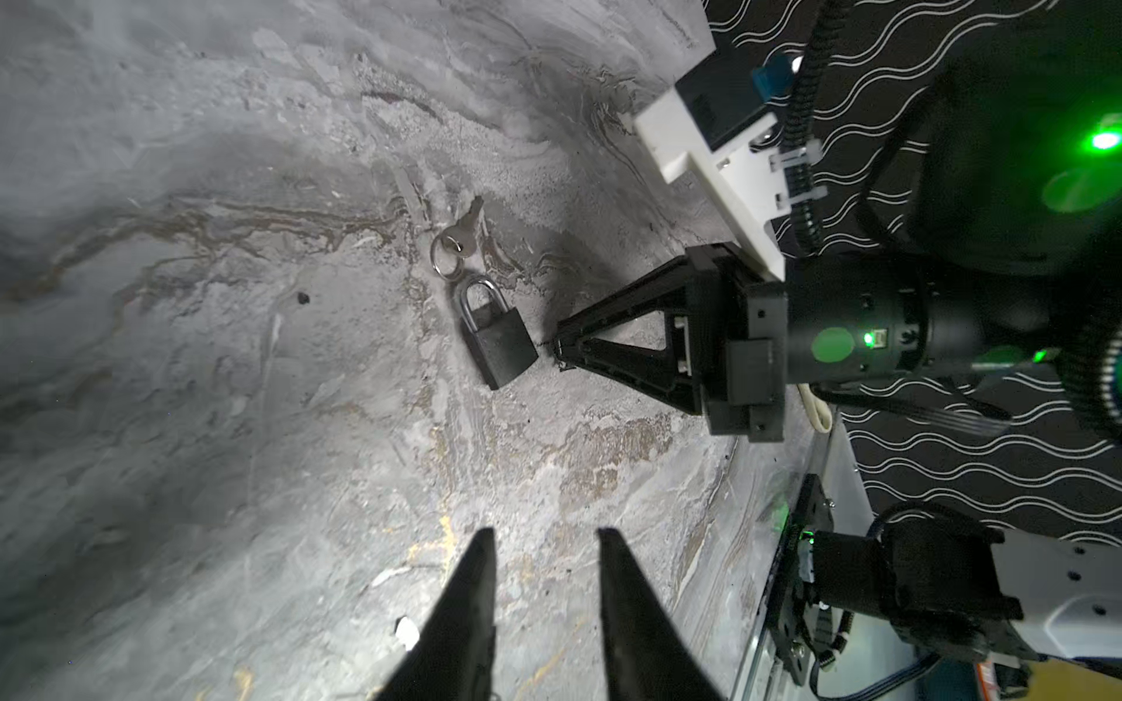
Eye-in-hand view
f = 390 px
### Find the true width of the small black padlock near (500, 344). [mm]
29 millimeters

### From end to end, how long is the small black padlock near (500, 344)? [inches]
2.0 inches

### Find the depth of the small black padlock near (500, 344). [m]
0.193 meters

